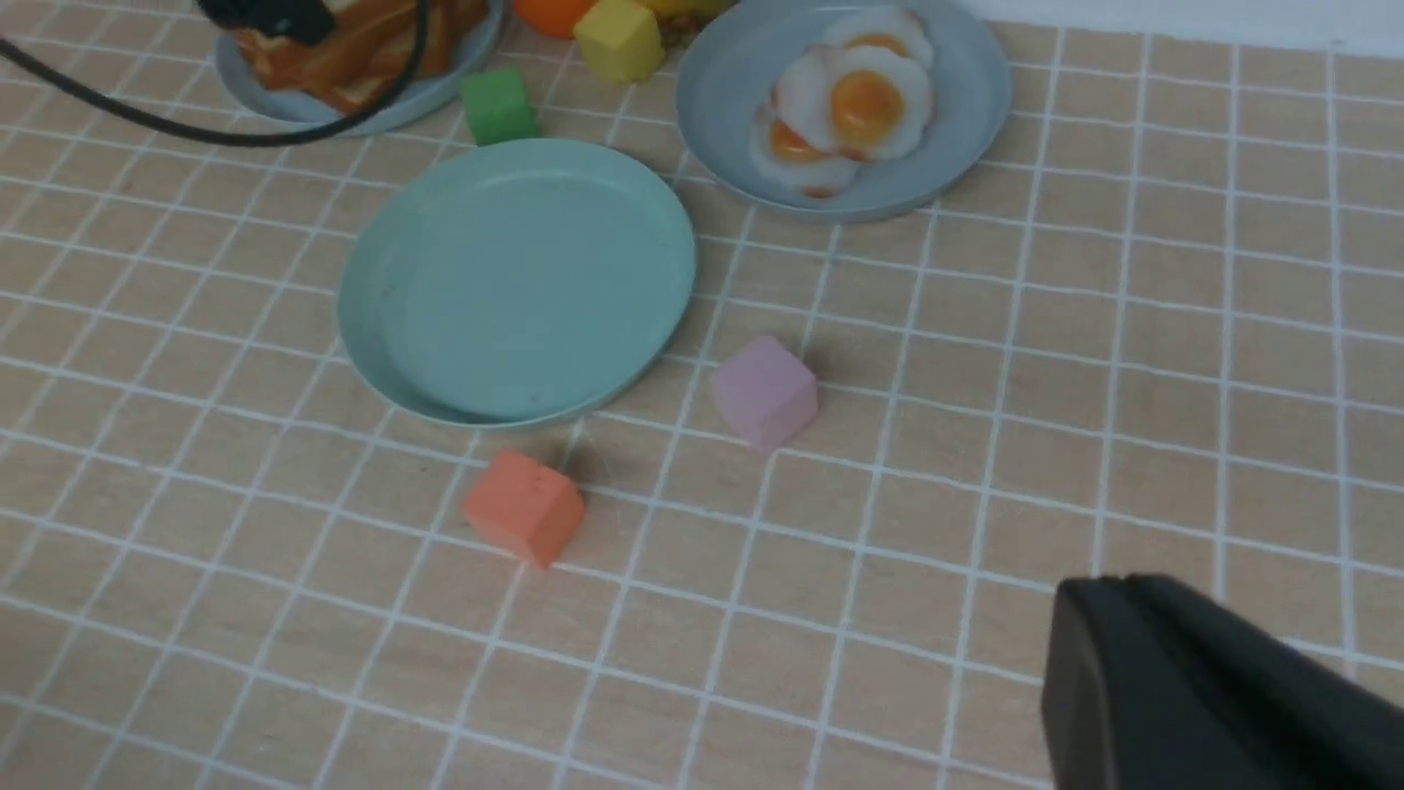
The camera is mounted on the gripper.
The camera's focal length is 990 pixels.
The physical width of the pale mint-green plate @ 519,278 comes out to 18.8 cm.
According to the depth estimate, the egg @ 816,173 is 53.3 cm from the camera.
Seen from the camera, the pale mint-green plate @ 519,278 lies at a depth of 53.6 cm.
